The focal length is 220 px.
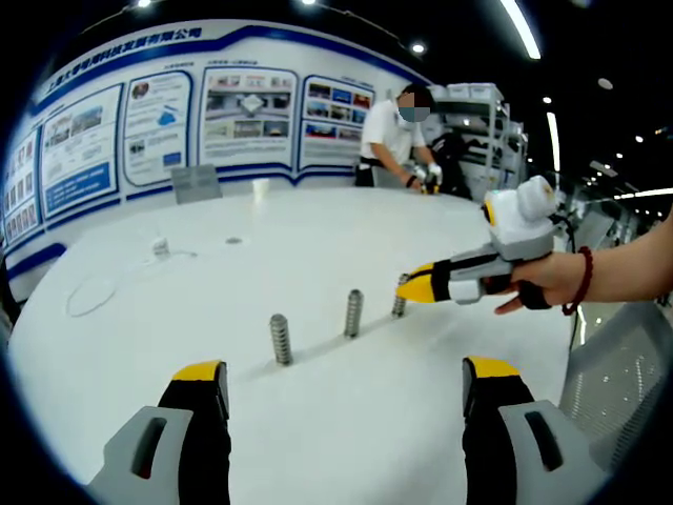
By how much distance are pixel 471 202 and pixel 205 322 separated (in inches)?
66.84

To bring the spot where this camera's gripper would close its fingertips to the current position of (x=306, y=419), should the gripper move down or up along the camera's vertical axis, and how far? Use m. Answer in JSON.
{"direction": "down", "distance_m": 0.072}

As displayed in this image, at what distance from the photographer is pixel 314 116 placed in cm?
202.4

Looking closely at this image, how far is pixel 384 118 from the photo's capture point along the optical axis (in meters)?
1.253

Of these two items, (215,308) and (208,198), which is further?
(208,198)

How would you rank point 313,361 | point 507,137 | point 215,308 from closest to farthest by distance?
point 313,361
point 215,308
point 507,137

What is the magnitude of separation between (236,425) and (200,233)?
50.2 cm

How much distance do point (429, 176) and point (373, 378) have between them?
1461 mm

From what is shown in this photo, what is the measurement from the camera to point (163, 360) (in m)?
0.163

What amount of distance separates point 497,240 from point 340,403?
212mm

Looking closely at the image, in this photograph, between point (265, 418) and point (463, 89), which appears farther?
point (463, 89)

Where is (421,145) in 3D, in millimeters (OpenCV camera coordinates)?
(627, -879, 1519)

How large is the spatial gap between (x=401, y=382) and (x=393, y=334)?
0.226 ft

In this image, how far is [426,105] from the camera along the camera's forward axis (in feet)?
3.684

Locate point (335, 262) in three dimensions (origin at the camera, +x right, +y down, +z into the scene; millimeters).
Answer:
(-10, 9, 399)

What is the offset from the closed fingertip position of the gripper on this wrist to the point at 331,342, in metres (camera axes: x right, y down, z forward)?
(-0.014, 0.033, 0.113)

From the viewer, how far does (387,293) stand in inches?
12.68

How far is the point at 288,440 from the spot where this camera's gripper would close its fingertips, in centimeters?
9.3

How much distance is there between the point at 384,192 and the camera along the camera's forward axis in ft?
4.096

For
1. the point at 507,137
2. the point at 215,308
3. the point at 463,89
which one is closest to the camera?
the point at 215,308

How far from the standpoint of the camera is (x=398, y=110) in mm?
1254

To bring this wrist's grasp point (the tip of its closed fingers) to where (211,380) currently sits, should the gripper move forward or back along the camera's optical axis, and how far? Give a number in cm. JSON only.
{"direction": "back", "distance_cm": 4.2}

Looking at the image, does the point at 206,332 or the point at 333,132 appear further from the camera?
the point at 333,132

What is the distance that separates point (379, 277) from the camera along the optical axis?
14.35 inches

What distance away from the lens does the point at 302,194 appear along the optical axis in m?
1.007

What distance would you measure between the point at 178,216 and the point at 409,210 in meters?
0.880

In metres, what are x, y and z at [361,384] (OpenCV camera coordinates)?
(0.018, 0.117, 0.181)
